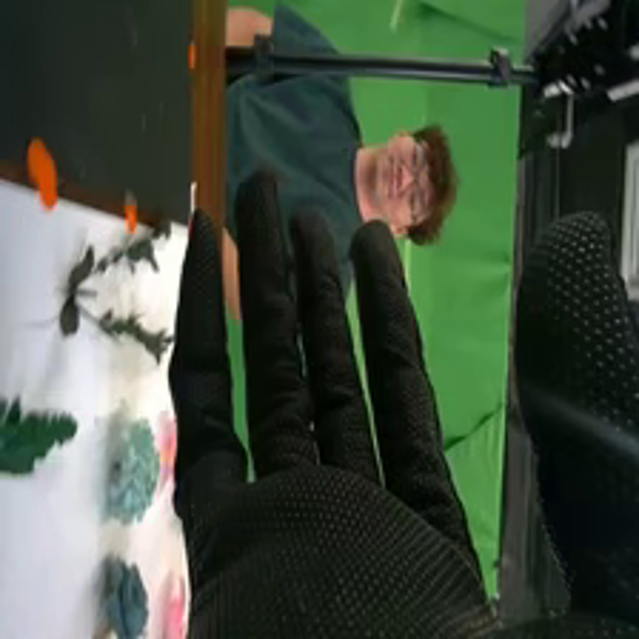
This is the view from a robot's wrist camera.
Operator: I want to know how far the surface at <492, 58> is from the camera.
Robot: about 21.1 in
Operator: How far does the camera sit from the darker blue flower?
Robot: about 9.2 in
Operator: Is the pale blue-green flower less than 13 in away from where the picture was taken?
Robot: yes
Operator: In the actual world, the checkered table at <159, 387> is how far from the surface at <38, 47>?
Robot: not found
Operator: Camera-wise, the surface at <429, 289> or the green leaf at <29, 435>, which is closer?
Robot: the green leaf at <29, 435>
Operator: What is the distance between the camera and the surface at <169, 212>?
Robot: about 13.2 in
